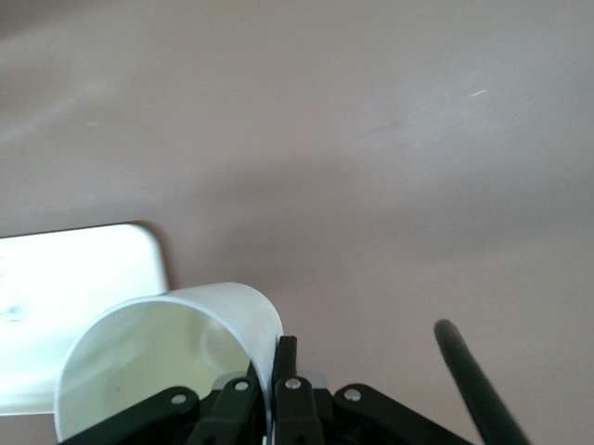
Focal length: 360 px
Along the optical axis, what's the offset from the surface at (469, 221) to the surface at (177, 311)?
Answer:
roughly -153 millimetres
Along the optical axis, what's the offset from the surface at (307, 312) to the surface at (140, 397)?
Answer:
roughly -213 millimetres
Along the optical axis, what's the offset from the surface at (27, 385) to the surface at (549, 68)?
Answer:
roughly -135 millimetres
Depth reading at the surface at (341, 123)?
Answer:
roughly 343 millimetres
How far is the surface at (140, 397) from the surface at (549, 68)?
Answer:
roughly 395 millimetres
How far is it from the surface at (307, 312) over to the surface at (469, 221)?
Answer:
roughly 187 millimetres
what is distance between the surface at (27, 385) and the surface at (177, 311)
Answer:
roughly 408 millimetres
